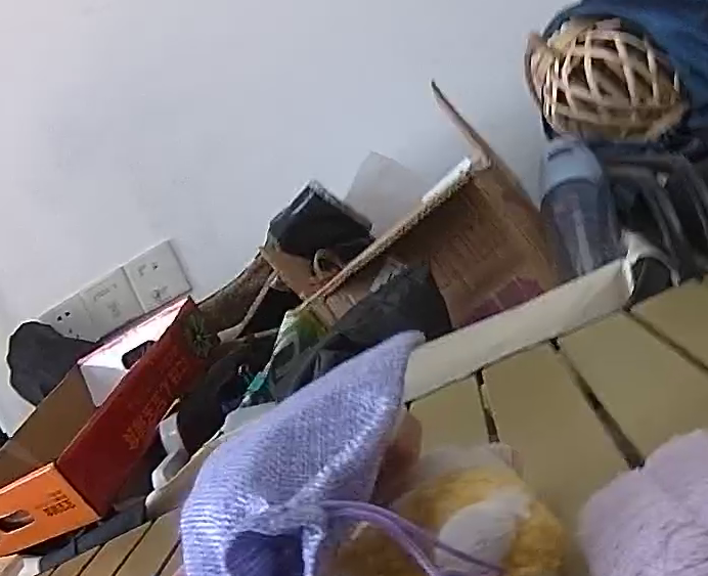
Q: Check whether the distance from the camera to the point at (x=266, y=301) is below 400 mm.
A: no
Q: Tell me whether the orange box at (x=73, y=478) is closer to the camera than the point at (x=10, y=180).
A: yes
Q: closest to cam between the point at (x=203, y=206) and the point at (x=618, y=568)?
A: point at (x=618, y=568)
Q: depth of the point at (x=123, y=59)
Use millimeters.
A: 1115
